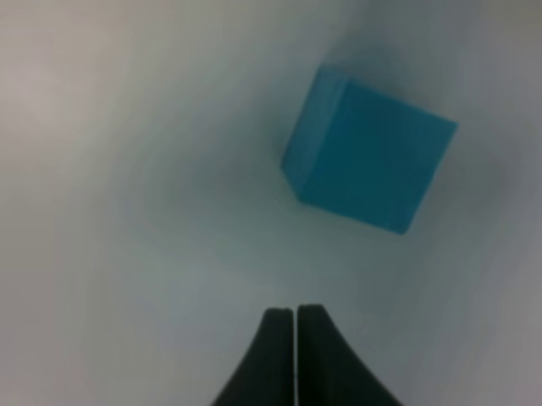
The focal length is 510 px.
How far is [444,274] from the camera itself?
0.233 metres

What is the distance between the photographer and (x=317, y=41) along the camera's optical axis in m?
0.190

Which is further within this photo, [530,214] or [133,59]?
[530,214]

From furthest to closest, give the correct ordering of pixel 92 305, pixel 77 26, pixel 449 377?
pixel 449 377 > pixel 92 305 > pixel 77 26

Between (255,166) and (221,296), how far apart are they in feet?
0.196

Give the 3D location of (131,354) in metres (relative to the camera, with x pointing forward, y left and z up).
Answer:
(0.223, 0.060, -0.065)

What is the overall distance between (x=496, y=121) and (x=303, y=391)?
15.6cm

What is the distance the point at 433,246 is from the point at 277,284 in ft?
0.234

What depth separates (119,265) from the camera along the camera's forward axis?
209mm

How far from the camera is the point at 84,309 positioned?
213 millimetres

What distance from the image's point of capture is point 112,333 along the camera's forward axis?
0.717 ft

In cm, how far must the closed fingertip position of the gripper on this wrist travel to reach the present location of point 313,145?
7.2

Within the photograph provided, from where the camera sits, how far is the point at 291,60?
0.628 feet

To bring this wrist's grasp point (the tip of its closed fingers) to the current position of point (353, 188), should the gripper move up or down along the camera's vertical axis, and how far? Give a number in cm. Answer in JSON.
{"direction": "up", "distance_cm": 3.7}

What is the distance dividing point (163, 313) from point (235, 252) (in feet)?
0.134

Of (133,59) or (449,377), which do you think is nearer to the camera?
(133,59)

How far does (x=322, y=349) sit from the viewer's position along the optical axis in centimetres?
9.4

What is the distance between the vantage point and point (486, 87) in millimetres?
206

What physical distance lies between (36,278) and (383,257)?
0.145 metres

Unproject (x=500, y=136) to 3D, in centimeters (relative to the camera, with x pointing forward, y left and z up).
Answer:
(21.4, -9.6, 2.9)

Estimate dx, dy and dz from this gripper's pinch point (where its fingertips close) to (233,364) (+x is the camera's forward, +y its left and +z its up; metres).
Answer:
(0.113, 0.021, -0.042)

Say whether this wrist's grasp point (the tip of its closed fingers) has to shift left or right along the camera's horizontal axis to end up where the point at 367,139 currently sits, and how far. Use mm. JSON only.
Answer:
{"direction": "right", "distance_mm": 27}

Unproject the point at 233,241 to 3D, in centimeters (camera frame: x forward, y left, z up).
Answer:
(21.3, 1.5, -1.5)

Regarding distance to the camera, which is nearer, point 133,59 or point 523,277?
point 133,59

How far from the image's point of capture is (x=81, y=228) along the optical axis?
0.661ft

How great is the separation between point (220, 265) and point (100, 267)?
0.159 ft

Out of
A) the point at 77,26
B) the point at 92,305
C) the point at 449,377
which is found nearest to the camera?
the point at 77,26
